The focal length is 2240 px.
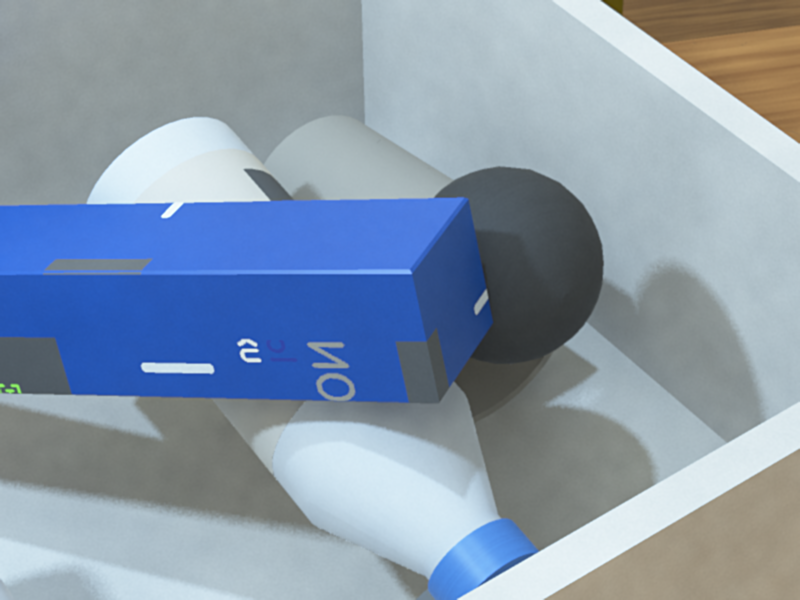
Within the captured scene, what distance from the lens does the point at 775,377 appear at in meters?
0.68

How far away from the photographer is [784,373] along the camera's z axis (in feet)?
2.20

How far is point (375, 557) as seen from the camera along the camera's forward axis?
67.9 centimetres

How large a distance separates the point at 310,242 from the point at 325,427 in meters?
0.05

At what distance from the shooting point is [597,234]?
2.091ft

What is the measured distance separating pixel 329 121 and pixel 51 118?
0.09 m

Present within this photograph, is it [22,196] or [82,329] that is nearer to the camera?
[82,329]

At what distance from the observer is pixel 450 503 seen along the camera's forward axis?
1.984 ft

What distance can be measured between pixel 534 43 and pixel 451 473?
0.17m

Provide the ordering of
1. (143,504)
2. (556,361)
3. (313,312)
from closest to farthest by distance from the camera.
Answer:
(313,312) < (143,504) < (556,361)

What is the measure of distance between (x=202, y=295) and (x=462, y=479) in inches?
3.41

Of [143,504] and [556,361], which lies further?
[556,361]

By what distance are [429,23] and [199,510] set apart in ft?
0.61

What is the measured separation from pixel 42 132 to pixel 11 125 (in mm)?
13

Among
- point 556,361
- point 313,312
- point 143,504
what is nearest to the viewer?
point 313,312

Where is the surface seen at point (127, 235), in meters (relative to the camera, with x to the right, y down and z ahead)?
(-0.076, -0.018, 0.622)

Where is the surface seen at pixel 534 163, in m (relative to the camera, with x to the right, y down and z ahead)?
(0.044, -0.045, 0.740)

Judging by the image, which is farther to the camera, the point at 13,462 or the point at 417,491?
the point at 13,462

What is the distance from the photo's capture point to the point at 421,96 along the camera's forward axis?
0.79 metres

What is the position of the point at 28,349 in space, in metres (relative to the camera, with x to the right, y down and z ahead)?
(-0.104, 0.014, 0.627)

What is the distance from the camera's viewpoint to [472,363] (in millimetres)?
732

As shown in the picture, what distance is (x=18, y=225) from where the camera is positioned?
64.4cm

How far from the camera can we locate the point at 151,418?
724mm
